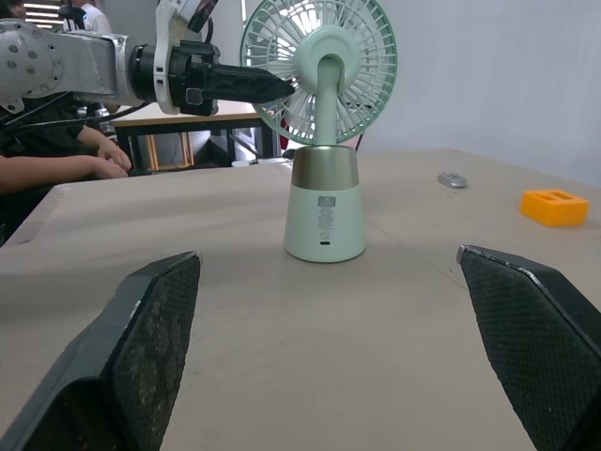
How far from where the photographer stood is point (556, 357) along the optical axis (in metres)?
0.064

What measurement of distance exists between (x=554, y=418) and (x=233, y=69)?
314mm

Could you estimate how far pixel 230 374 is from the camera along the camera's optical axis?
0.210 m

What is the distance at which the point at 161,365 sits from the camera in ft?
0.236

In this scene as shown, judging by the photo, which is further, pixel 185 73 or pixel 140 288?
pixel 185 73

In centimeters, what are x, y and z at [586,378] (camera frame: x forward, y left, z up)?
(5.8, -4.7, -2.5)

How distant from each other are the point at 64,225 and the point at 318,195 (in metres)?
0.307

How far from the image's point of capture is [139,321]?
0.064m

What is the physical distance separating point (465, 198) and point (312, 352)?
1.197 feet

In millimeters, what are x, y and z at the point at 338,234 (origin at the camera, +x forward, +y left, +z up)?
(333, -36, -7)

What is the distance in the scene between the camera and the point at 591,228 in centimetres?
40.0

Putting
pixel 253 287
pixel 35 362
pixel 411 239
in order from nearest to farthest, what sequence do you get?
1. pixel 35 362
2. pixel 253 287
3. pixel 411 239

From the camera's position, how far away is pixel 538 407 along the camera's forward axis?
0.226ft

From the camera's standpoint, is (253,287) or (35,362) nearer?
(35,362)

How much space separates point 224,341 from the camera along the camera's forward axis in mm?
237

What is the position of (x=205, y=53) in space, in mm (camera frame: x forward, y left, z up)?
(314, 80, 149)

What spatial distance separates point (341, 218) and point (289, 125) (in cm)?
10.1

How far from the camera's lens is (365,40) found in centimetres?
31.7

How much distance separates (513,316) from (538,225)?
0.407 metres

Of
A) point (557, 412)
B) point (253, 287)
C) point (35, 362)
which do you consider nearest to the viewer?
point (557, 412)

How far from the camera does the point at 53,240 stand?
1.276ft

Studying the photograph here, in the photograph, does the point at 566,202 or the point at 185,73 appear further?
the point at 566,202

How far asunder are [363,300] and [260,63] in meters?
0.218
